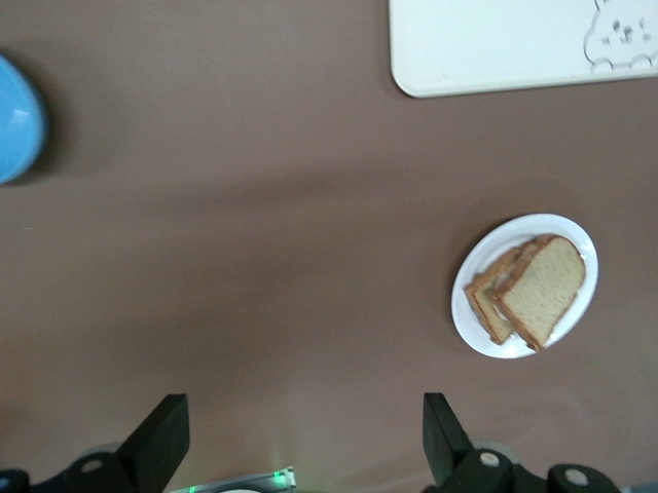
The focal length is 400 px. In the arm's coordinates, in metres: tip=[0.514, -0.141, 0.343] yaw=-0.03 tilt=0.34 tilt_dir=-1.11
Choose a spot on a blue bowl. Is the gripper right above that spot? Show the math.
Blue bowl: pixel (22, 108)
Where the gripper would land: (275, 197)
Error right in the picture ≈ -0.242 m
Error up in the picture ≈ 0.109 m
Picture right, in the arm's axes = (cos(yaw), sin(yaw)) = (cos(-0.03), sin(-0.03)) = (1.000, -0.030)
Picture up, in the arm's axes = (-sin(yaw), cos(yaw)) = (0.030, 1.000)
Move = error right · picture right + error up · picture up = -0.242 · (1.000, -0.030) + 0.109 · (0.030, 1.000) = (-0.239, 0.116) m
New position = tip + move = (0.514, -0.141) + (-0.239, 0.116) = (0.275, -0.025) m
Distance to move = √((-0.239)² + 0.116²) = 0.266 m
Lined up (within 0.02 m)? 0.266 ≥ 0.02, so no
